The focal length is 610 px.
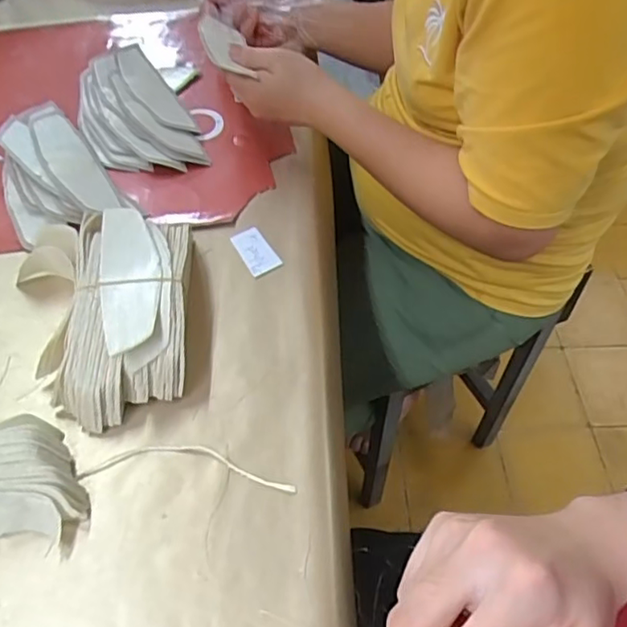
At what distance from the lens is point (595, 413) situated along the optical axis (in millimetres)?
1254

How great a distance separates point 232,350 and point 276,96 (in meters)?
0.247

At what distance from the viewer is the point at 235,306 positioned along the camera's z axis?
50.3 cm

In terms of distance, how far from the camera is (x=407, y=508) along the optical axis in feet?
3.659

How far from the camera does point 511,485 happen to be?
115.2 centimetres

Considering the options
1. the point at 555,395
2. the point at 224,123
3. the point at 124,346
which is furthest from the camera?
the point at 555,395

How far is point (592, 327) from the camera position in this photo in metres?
1.385

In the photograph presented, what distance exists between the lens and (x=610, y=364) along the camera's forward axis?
4.373 ft

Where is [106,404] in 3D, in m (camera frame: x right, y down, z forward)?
(-0.143, 0.063, 0.423)

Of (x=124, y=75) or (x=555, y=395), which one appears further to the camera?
(x=555, y=395)

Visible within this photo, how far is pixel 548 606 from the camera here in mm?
233

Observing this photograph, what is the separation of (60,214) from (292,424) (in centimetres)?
29.0

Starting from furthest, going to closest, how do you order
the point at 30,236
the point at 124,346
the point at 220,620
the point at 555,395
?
the point at 555,395 → the point at 30,236 → the point at 124,346 → the point at 220,620

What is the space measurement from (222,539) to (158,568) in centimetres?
4.2

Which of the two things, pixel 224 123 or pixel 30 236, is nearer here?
pixel 30 236

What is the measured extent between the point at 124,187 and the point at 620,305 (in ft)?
4.051

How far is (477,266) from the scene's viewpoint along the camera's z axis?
64.1 cm

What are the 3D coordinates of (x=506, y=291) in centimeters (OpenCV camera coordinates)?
(20.8, -2.4, 65.8)

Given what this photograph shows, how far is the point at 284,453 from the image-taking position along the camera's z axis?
1.394 ft

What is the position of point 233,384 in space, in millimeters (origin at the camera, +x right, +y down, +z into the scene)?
(-60, 53, 458)

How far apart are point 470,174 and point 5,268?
0.397 metres

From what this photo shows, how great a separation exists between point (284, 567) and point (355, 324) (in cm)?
31.1
